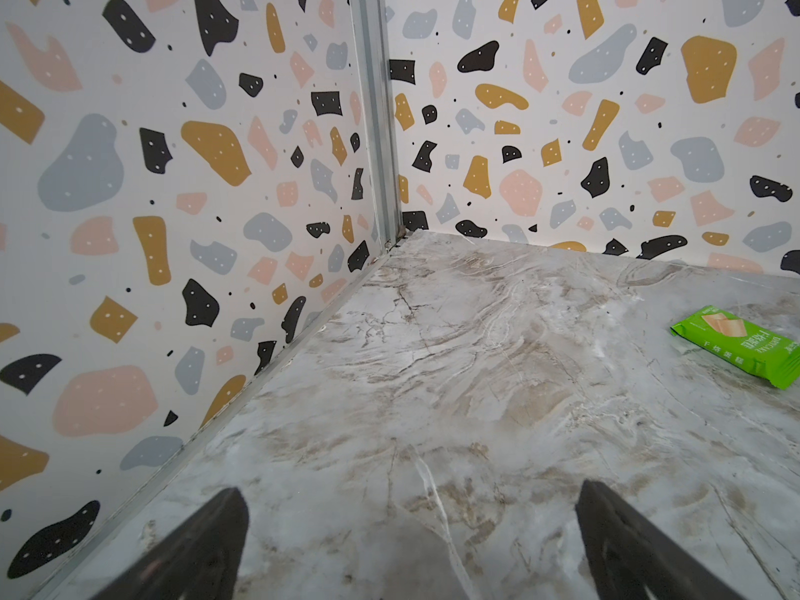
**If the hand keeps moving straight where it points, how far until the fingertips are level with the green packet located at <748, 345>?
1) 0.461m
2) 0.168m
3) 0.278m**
2)

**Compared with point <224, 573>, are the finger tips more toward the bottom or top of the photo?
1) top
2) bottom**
1)

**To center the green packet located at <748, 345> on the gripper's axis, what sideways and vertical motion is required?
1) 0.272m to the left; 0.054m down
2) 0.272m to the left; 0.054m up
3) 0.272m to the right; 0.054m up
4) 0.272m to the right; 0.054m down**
4)

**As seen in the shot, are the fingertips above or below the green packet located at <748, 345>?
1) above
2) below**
2)

